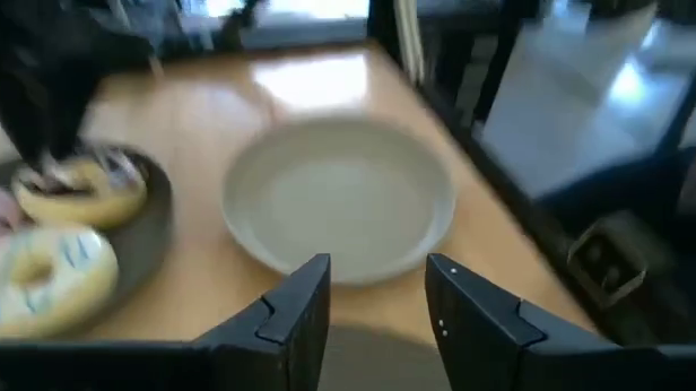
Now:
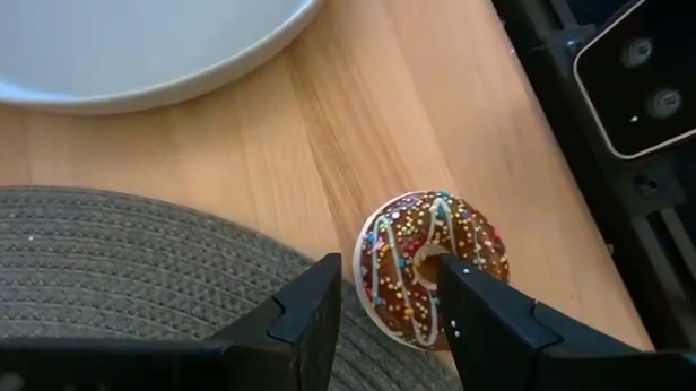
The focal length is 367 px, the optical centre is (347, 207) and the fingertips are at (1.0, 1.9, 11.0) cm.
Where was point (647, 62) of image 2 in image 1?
[602, 258]
